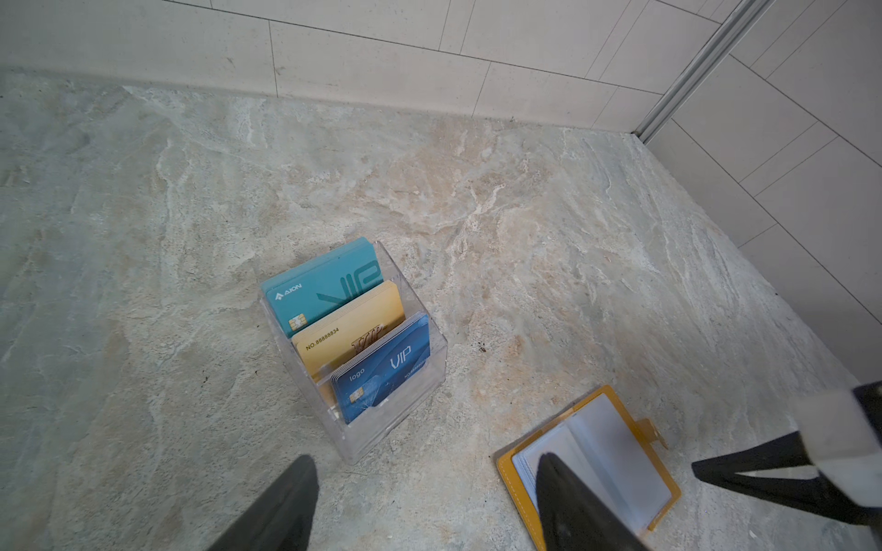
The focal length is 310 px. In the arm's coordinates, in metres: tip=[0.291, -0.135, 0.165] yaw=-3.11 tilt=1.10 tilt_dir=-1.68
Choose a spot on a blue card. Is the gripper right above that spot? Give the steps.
Blue card: pixel (386, 368)
Spot straight below the gripper: (364, 504)
Gap right in the image ≈ 0.005 m
Gap up in the image ≈ 0.081 m
Image right, in the arm's axes = (cos(yaw), sin(yaw)) = (cos(-3.11), sin(-3.11)) = (-1.000, -0.032)
Image up, in the arm's axes = (-sin(yaw), cos(yaw)) = (0.032, -1.000)
Move = gap right · image right + gap up · image up = 0.005 · (-1.000, -0.032) + 0.081 · (0.032, -1.000) = (-0.002, -0.081) m
Goal = tip + move = (0.291, -0.135) + (-0.002, -0.081) = (0.289, -0.216) m
Distance to move = √((-0.002)² + (-0.081)²) = 0.081 m
Lined up (within 0.02 m)? 0.081 ≥ 0.02, so no
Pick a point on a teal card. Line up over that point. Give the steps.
Teal card: pixel (324, 290)
Spot straight below the gripper: (364, 504)
Gap right in the image ≈ -0.049 m
Gap up in the image ≈ 0.122 m
Image right, in the arm's axes = (cos(yaw), sin(yaw)) = (cos(-3.11), sin(-3.11)) = (-1.000, -0.032)
Image up, in the arm's axes = (-sin(yaw), cos(yaw)) = (0.032, -1.000)
Move = gap right · image right + gap up · image up = -0.049 · (-1.000, -0.032) + 0.122 · (0.032, -1.000) = (0.053, -0.120) m
Goal = tip + move = (0.291, -0.135) + (0.053, -0.120) = (0.344, -0.255) m
Distance to move = √(0.053² + (-0.120)²) = 0.131 m
Lined up before moving (within 0.02 m)? 0.131 ≥ 0.02, so no
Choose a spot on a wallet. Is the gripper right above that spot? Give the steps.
Wallet: pixel (616, 448)
Spot straight below the gripper: (364, 504)
Gap right in the image ≈ 0.234 m
Gap up in the image ≈ 0.042 m
Image right, in the arm's axes = (cos(yaw), sin(yaw)) = (cos(-3.11), sin(-3.11)) = (-1.000, -0.032)
Image up, in the arm's axes = (-sin(yaw), cos(yaw)) = (0.032, -1.000)
Move = gap right · image right + gap up · image up = 0.234 · (-1.000, -0.032) + 0.042 · (0.032, -1.000) = (-0.233, -0.049) m
Goal = tip + move = (0.291, -0.135) + (-0.233, -0.049) = (0.058, -0.184) m
Distance to move = √((-0.233)² + (-0.049)²) = 0.238 m
Lined up (within 0.02 m)? 0.238 ≥ 0.02, so no
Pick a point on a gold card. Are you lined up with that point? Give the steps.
Gold card: pixel (353, 324)
Spot straight below the gripper: (364, 504)
Gap right in the image ≈ -0.025 m
Gap up in the image ≈ 0.102 m
Image right, in the arm's axes = (cos(yaw), sin(yaw)) = (cos(-3.11), sin(-3.11)) = (-1.000, -0.032)
Image up, in the arm's axes = (-sin(yaw), cos(yaw)) = (0.032, -1.000)
Move = gap right · image right + gap up · image up = -0.025 · (-1.000, -0.032) + 0.102 · (0.032, -1.000) = (0.028, -0.101) m
Goal = tip + move = (0.291, -0.135) + (0.028, -0.101) = (0.319, -0.236) m
Distance to move = √(0.028² + (-0.101)²) = 0.105 m
Lined up (within 0.02 m)? 0.105 ≥ 0.02, so no
